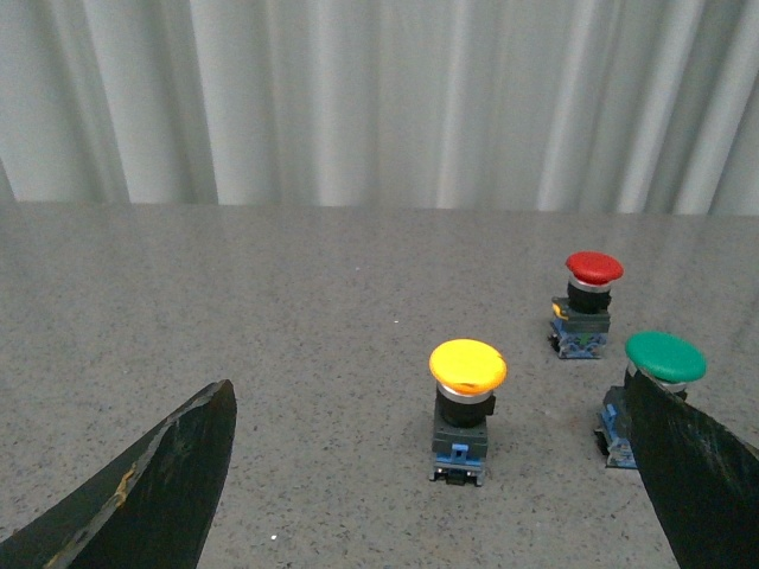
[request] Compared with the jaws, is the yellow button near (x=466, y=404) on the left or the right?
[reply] Right, judging by the image.
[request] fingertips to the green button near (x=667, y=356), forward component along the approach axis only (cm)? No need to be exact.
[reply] It's 12 cm.
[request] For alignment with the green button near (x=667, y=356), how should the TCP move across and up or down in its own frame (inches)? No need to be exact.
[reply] In the end effector's frame, pointing the fingers straight at the green button near (x=667, y=356) calls for a shift of 6 in to the right and 3 in down.
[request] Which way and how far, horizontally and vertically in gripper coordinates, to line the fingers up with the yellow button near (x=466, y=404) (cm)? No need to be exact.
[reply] Move 3 cm to the right and 10 cm down.
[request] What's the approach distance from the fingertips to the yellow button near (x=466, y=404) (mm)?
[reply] Close to 99 mm.
